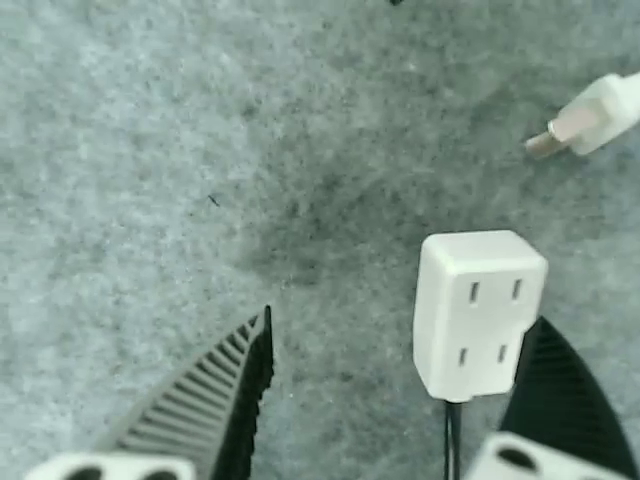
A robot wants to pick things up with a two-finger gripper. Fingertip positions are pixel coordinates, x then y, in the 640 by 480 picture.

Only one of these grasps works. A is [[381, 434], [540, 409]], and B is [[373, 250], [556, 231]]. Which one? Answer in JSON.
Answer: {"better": "B", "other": "misses"}

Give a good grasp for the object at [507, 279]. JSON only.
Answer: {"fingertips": [[379, 310], [541, 303]]}

